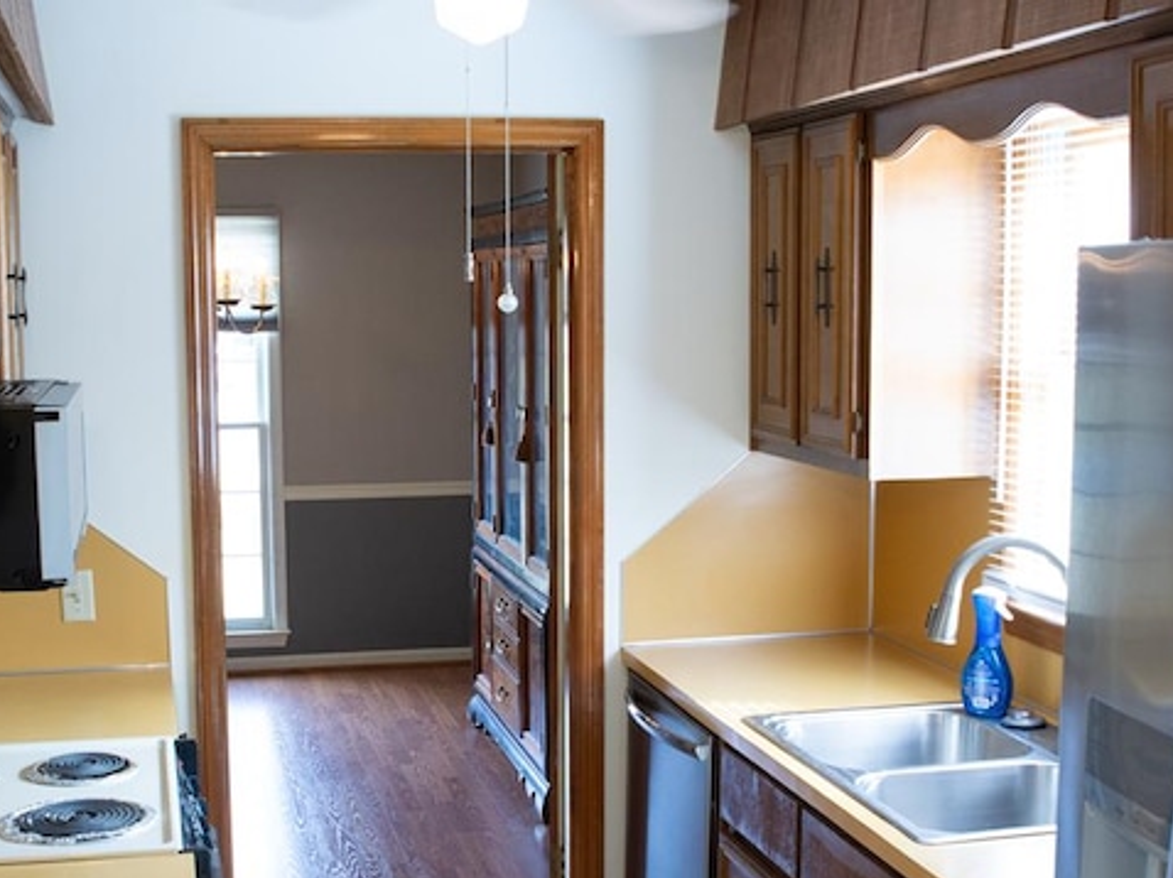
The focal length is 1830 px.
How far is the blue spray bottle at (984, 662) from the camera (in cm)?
340.0
